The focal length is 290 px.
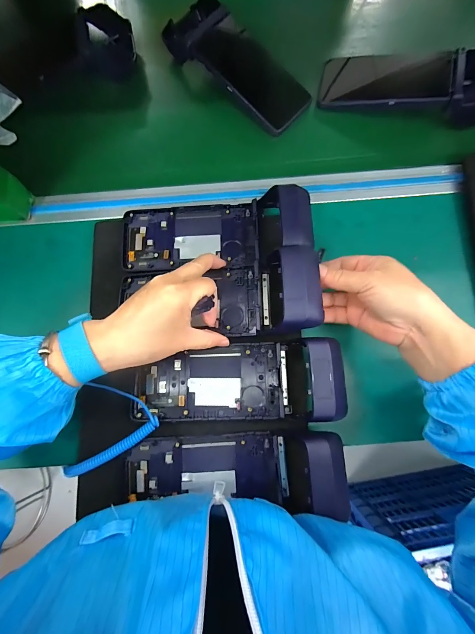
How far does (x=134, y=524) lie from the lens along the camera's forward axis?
227 mm

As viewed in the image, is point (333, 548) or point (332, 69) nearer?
point (333, 548)

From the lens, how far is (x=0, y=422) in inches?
7.60

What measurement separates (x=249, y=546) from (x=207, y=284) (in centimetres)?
19.4

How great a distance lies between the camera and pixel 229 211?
355 millimetres

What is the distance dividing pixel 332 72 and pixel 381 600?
90.6 centimetres

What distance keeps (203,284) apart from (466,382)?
0.226m

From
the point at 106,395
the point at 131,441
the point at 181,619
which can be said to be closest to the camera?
the point at 181,619

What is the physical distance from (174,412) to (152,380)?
0.140 feet

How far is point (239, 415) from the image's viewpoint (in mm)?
306

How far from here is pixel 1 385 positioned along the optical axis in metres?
0.200

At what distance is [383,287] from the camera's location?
247mm

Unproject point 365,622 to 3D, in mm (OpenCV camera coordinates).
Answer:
(70, 166, 157)

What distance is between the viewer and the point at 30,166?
0.393 m

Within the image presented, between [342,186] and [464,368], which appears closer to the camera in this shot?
[464,368]

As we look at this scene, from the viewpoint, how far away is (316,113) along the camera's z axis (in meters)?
0.409

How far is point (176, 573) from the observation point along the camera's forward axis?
0.168m

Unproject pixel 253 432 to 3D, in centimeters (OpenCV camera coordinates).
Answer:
(1.7, 12.2, 30.3)

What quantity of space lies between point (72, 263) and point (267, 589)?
0.413 meters

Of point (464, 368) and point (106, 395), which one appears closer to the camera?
point (464, 368)

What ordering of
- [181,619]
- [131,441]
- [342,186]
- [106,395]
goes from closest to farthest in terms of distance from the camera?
[181,619] → [131,441] → [106,395] → [342,186]

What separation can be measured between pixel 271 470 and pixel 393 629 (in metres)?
0.148

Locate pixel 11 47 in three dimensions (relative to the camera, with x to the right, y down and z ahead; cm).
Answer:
(-33.2, -39.5, 42.2)
